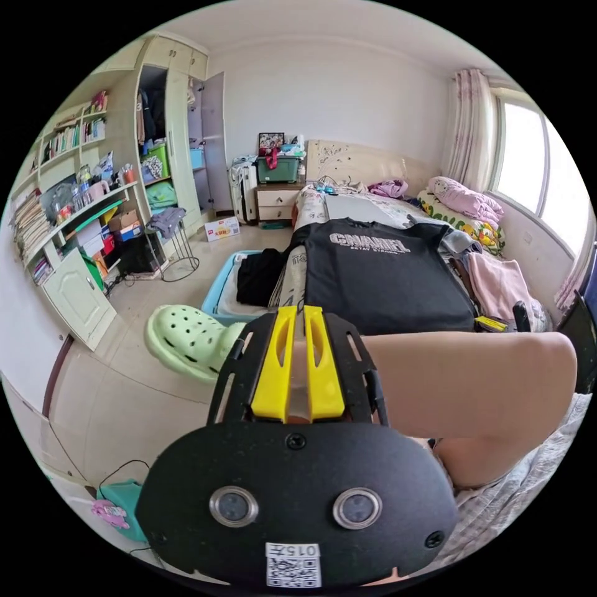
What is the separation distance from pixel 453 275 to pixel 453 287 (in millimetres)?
105

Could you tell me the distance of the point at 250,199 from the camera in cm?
184.3

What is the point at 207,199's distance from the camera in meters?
2.238

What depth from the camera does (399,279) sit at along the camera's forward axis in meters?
0.513

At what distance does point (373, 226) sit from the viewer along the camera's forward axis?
864 millimetres

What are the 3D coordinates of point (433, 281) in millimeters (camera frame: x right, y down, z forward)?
(475, -79, 515)

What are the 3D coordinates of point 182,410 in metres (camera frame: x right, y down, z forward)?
(-0.567, 0.514, 0.627)

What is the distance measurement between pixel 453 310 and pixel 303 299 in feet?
1.543

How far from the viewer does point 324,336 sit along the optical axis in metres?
0.095

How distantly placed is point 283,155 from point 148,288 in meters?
2.015

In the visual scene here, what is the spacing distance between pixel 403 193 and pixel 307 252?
2.101 m

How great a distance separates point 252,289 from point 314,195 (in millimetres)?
1226

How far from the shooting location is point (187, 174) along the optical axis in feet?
4.980

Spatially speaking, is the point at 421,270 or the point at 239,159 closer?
the point at 421,270

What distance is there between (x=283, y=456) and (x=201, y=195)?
10.334 ft

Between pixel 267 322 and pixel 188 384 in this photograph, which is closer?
pixel 267 322

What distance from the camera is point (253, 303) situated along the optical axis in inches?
31.04

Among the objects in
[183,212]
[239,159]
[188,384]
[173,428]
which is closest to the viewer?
[173,428]

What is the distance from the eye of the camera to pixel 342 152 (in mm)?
1717

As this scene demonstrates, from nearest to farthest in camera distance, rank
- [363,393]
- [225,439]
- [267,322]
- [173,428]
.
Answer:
[225,439]
[363,393]
[267,322]
[173,428]

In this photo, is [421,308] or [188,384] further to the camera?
[188,384]

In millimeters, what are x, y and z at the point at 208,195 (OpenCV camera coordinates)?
(-1449, -1682, 2193)

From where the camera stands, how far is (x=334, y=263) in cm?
56.1
